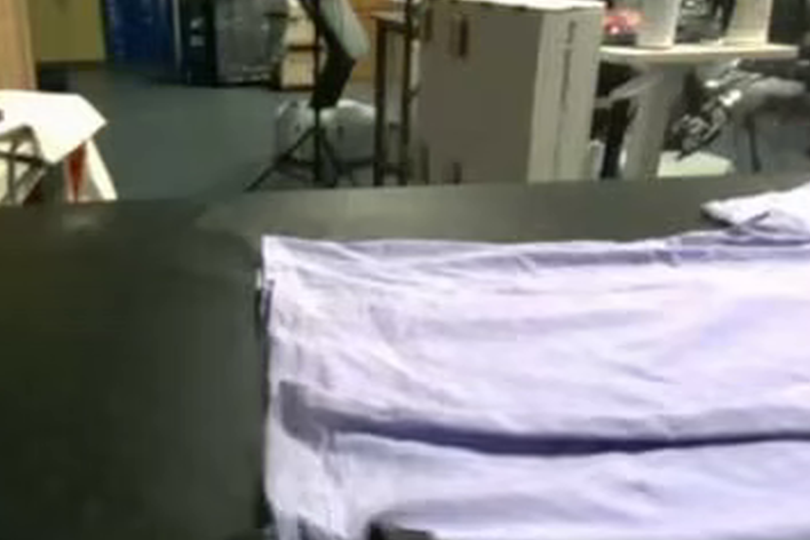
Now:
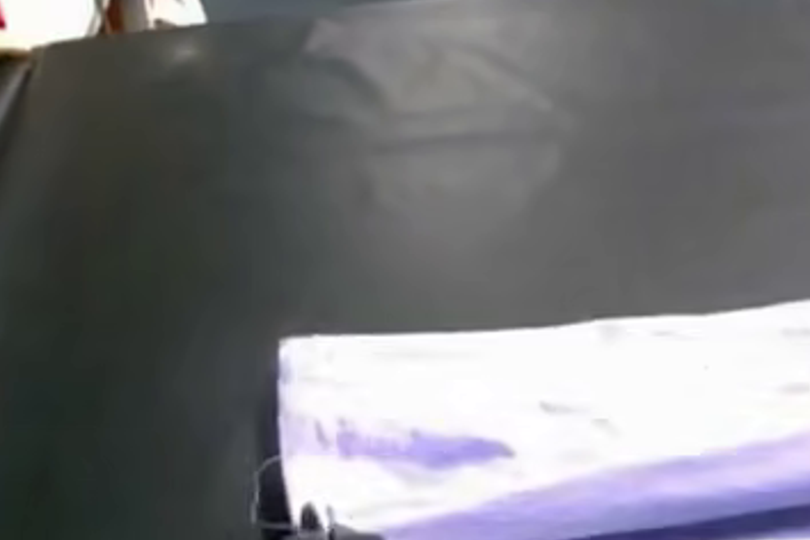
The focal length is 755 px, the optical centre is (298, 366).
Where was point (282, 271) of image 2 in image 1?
[142, 399]
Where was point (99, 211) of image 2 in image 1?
out of view
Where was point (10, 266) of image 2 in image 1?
out of view
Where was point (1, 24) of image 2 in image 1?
out of view
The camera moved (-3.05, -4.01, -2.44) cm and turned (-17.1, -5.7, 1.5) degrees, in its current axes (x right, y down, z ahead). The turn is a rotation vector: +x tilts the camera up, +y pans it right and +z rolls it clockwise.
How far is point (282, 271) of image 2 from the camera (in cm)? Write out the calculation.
In image 1: (142, 399)
Lens distortion: small
Without the rotation = (142, 399) rotated by (17.1, 5.7, -1.5) degrees = (214, 174)
Parallax in y = 174 - 271 = -97 px
Pixels from centre = 174 - 366 = -192 px
Depth = (focal length × move down - pixels from centre × move ahead) / parallax = (755 × (-4.01) - (-192) × (-2.44)) / (-97) = (-3027.55 - 468.48) / (-97) = -3496.03 / (-97) = 36.0 cm
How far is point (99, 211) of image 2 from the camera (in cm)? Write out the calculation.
In image 1: out of view, so can't triangulate
Depth ≈ 41.5 cm
